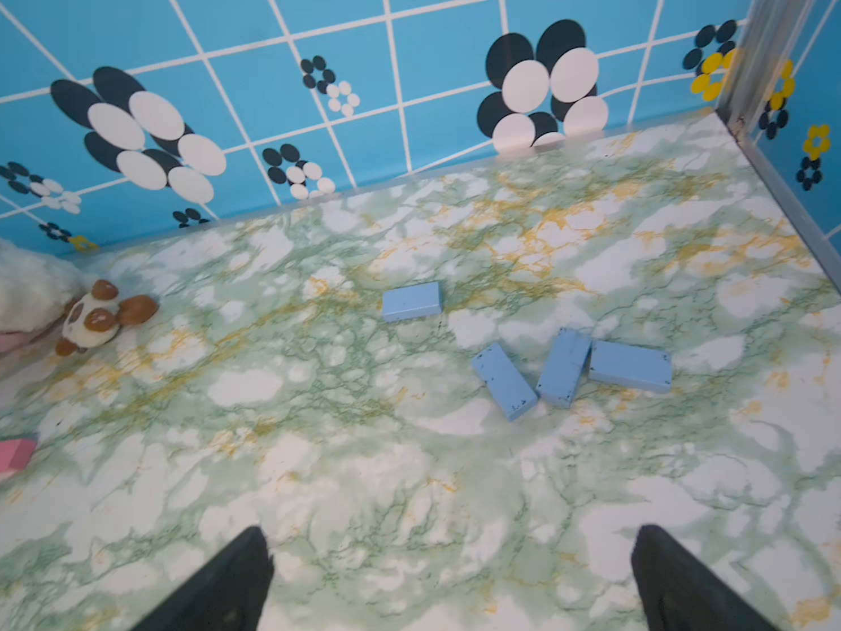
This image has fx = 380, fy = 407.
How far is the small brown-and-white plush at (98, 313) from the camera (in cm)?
44.8
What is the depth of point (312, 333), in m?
0.405
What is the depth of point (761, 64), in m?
0.439
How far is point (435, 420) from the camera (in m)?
0.330
